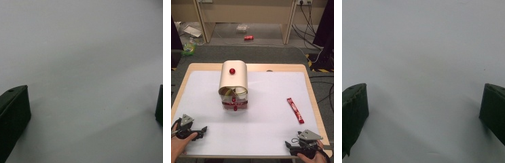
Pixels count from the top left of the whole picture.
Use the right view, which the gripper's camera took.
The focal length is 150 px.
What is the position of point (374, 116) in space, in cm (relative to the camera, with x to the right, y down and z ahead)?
(-3.6, 2.6, 10.5)

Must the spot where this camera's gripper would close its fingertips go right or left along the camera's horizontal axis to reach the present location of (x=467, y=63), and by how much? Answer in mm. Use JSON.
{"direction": "right", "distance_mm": 39}

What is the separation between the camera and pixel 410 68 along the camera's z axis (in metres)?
0.126

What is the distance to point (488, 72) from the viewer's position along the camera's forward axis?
12.9 cm

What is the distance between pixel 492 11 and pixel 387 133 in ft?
0.528

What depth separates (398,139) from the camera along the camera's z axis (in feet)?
0.327

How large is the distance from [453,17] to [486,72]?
0.069 metres

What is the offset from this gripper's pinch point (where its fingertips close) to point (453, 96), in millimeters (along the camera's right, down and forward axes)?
(24, 5, 5)

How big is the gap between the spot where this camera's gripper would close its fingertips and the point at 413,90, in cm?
0.8

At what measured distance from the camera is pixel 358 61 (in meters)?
0.126

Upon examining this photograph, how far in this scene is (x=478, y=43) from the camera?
143mm

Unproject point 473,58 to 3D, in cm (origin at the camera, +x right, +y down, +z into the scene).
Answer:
(4.4, -2.0, 13.5)

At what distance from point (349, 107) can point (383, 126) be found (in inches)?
1.62

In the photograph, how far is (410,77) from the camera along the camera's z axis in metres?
0.123

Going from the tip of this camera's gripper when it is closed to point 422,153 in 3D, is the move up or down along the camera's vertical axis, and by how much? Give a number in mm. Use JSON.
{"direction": "down", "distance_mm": 41}

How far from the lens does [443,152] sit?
0.098 m

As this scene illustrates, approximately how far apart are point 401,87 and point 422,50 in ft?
0.133

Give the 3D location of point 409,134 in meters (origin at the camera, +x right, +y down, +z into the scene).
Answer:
(-0.010, 0.036, 0.102)

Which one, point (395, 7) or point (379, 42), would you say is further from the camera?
point (395, 7)

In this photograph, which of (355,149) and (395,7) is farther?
(395,7)

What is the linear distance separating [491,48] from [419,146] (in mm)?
107

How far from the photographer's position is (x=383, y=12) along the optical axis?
6.07 inches

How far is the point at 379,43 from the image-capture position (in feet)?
0.446

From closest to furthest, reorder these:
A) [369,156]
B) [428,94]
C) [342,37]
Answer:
[369,156] < [428,94] < [342,37]

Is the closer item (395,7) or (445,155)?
(445,155)

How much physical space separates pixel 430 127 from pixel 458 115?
0.023 metres

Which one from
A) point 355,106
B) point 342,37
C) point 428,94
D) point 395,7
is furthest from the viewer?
point 395,7
